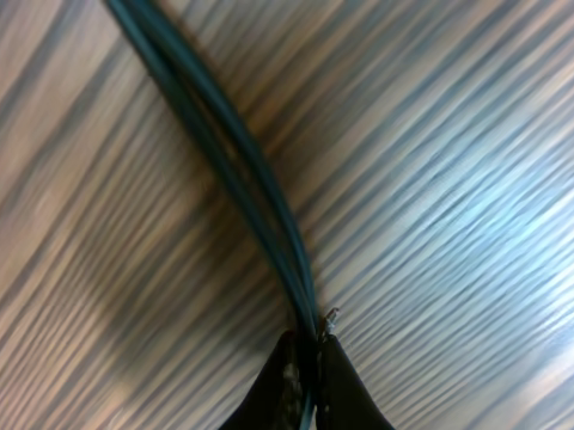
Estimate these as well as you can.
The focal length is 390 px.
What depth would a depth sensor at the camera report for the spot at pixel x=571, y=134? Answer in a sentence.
The z-distance from the camera to the spot at pixel x=571, y=134 is 2.8 inches.
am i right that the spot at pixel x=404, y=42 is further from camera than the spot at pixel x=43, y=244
no
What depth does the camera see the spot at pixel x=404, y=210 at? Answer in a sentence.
The spot at pixel x=404, y=210 sits 3.2 inches from the camera.
